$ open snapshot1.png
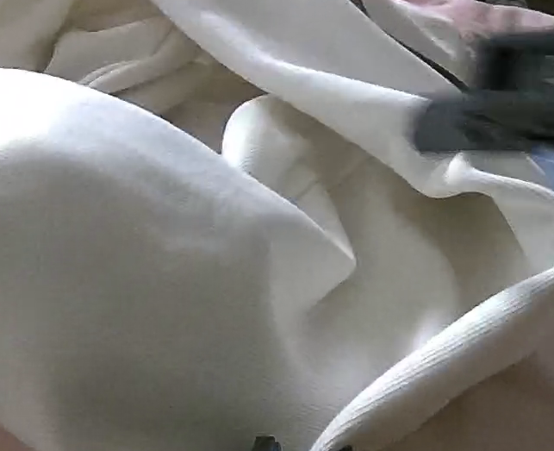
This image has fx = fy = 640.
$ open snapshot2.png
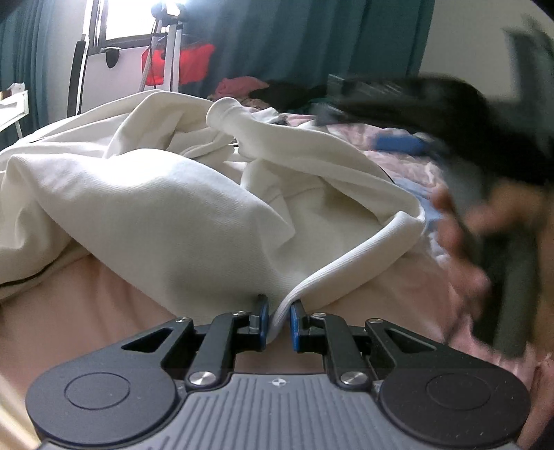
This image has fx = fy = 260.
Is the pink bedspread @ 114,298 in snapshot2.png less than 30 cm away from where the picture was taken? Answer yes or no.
yes
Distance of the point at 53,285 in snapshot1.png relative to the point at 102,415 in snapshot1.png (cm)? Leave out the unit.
3.2
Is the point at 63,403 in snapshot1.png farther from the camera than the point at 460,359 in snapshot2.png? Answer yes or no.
yes
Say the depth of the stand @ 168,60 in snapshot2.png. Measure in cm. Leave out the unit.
86.4
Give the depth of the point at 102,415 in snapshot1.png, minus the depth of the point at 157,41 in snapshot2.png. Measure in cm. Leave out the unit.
-68.1
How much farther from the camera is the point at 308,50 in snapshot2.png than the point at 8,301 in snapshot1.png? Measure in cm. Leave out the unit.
123.6
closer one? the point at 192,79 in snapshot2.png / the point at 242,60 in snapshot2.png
point at 192,79 in snapshot2.png
